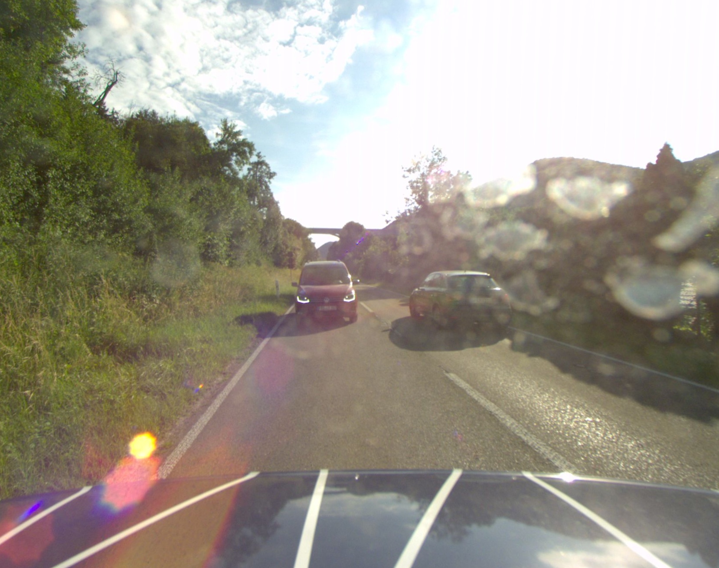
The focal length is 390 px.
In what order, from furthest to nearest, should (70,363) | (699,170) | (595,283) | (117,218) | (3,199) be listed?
(595,283)
(117,218)
(699,170)
(3,199)
(70,363)

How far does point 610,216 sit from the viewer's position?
11.8m

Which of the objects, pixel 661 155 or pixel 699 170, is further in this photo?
pixel 661 155

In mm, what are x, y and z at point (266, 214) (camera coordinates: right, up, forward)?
(-10475, 7713, 42766)

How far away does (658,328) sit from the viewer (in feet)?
35.4

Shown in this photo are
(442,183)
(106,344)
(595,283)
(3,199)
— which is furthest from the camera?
(442,183)

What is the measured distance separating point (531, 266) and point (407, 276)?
81.1 feet

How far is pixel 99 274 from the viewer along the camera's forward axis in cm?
777

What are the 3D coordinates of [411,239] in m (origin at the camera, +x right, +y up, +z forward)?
(6.40, 5.72, 51.84)

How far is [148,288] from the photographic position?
26.5ft

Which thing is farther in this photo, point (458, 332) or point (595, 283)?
point (595, 283)

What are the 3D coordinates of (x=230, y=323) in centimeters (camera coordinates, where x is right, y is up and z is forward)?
(-344, -103, 1009)

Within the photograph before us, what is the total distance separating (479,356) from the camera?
295 inches

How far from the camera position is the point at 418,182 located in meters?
37.8

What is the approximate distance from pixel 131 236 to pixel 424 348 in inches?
377

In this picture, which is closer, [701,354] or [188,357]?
[188,357]

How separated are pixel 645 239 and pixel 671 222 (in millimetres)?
658

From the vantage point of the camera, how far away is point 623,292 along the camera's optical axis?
11879 mm

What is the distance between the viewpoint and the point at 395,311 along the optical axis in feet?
48.3

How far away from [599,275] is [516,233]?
4.88m

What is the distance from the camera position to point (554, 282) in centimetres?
1517

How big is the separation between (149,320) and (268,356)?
110 inches

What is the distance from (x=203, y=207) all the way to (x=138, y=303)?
14687 millimetres
